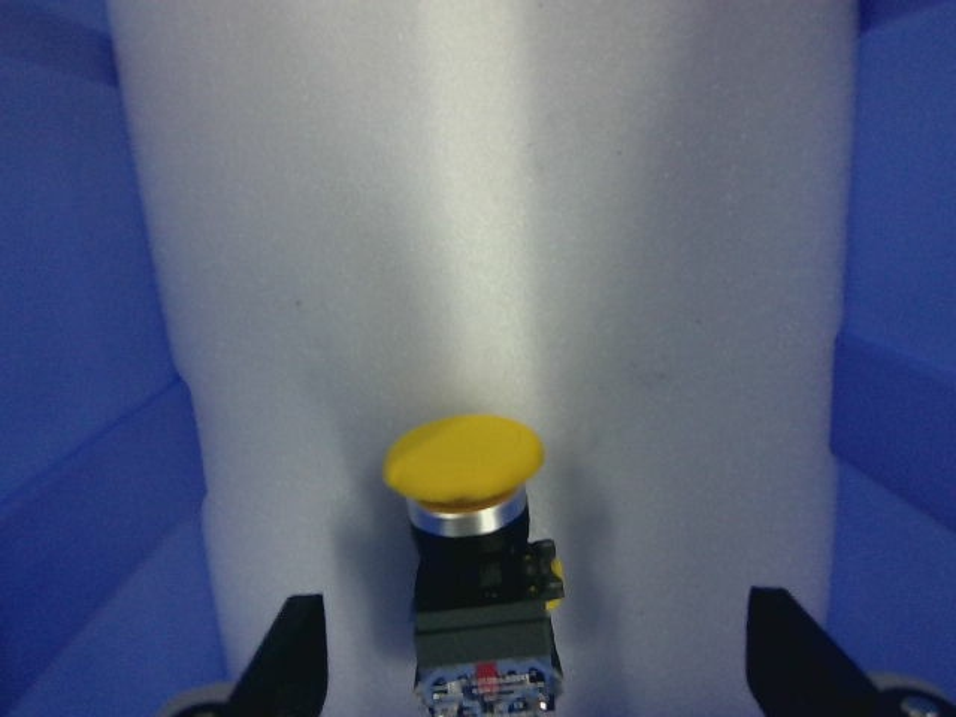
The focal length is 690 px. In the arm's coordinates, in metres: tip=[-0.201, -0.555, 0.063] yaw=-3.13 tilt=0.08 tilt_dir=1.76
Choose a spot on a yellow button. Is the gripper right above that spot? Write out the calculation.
Yellow button: pixel (462, 456)
Spot straight below the gripper: (532, 604)
Error right in the image ≈ -0.016 m
Error up in the image ≈ 0.033 m
Image right, in the arm's axes = (cos(yaw), sin(yaw)) = (cos(-3.13), sin(-3.13)) = (-1.000, -0.012)
Image up, in the arm's axes = (-sin(yaw), cos(yaw)) = (0.012, -1.000)
Move = error right × image right + error up × image up = -0.016 × (-1.000, -0.012) + 0.033 × (0.012, -1.000) = (0.016, -0.033) m
Goal = tip + move = (-0.201, -0.555) + (0.016, -0.033) = (-0.185, -0.588) m
Length of the move = √(0.016² + (-0.033)²) = 0.037 m
Lined up (within 0.02 m)? 0.037 ≥ 0.02, so no
